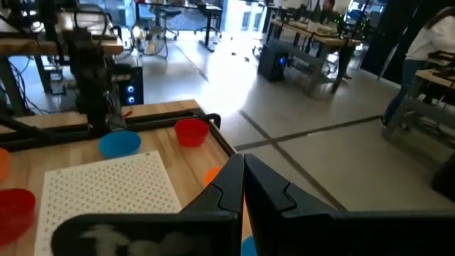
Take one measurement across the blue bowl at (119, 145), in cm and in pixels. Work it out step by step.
Actual span: about 11.7 cm
Edges: (99, 147), (140, 141)
Span in pixels = sqrt((140 - 99)^2 + (147 - 141)^2) = 41 px
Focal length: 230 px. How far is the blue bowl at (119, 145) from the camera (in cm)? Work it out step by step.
Distance = focal length * actual span / span in pixels = 230 * 11.7 / 41 = 65.6 cm
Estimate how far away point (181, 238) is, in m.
0.03
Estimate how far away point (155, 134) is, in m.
0.81
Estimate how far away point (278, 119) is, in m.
2.78
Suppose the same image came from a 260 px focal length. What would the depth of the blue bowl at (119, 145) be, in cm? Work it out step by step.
Distance = focal length * actual span / span in pixels = 260 * 11.7 / 41 = 74.2 cm
